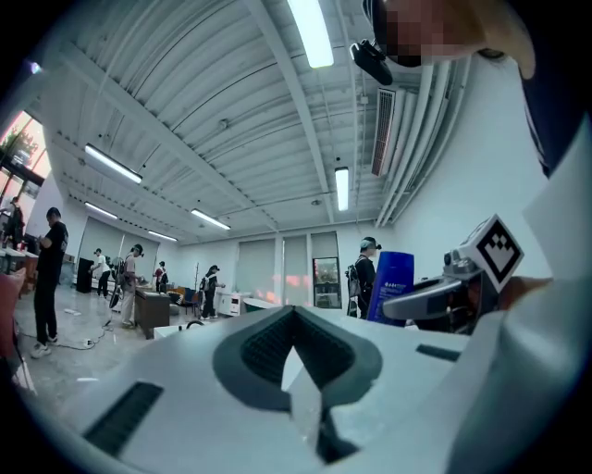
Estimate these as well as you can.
Q: So how much further back is the surface at [314, 253] than the surface at [250, 177], then? I need it in centimetres. Answer in JSON.
A: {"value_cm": 164}
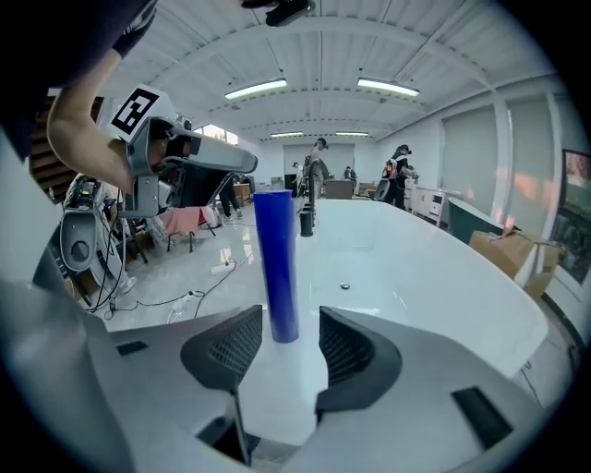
Q: So how much further back is the surface at [369, 182] than the surface at [329, 203], then? I need it in centimetres. Answer in JSON.
A: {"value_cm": 414}
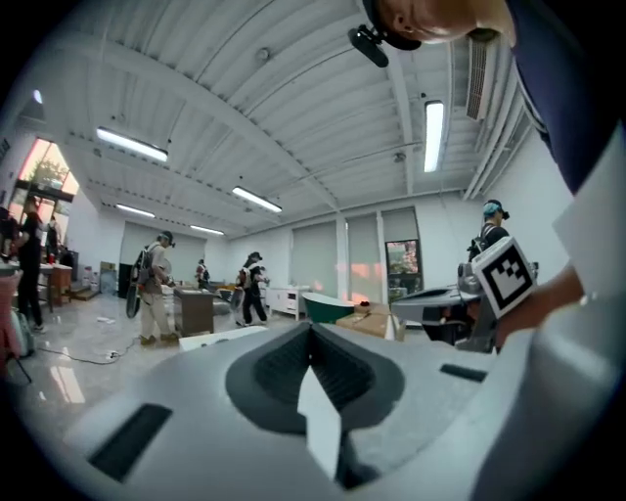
Q: So how much further back is the surface at [176, 251] than the surface at [421, 235], then? I need it in centimetres. Answer in JSON.
A: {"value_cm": 145}
